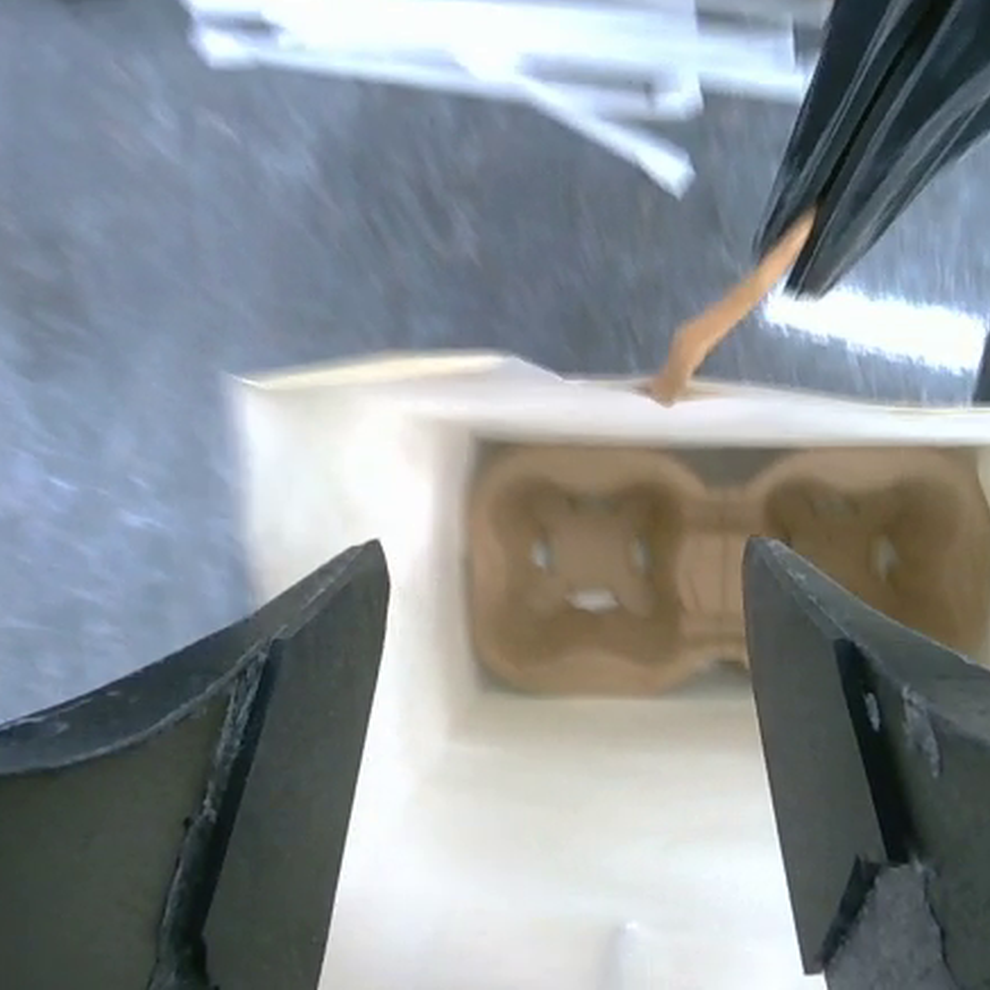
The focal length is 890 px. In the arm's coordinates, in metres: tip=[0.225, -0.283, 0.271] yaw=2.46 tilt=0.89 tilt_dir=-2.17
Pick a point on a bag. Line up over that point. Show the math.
Bag: pixel (547, 841)
Going straight down, the gripper lands at: (620, 497)
Error right in the image ≈ -0.013 m
Error up in the image ≈ -0.085 m
Image right, in the arm's axes = (cos(yaw), sin(yaw)) = (cos(2.46), sin(2.46)) = (-0.777, 0.630)
Image up, in the arm's axes = (-sin(yaw), cos(yaw)) = (-0.630, -0.777)
Move = error right * image right + error up * image up = -0.013 * (-0.777, 0.630) + (-0.085) * (-0.630, -0.777) = (0.064, 0.058) m
Target = tip + move = (0.225, -0.283) + (0.064, 0.058) = (0.289, -0.225) m
Length of the move = sqrt(0.064^2 + 0.058^2) = 0.086 m
Already lined up (within 0.02 m)? 0.086 >= 0.02, so no
